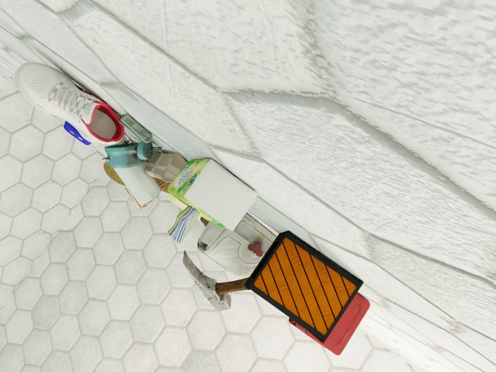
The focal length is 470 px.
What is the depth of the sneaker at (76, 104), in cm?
93.3
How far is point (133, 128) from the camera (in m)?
0.914
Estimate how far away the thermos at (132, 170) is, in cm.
110.4
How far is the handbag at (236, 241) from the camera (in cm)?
115.8
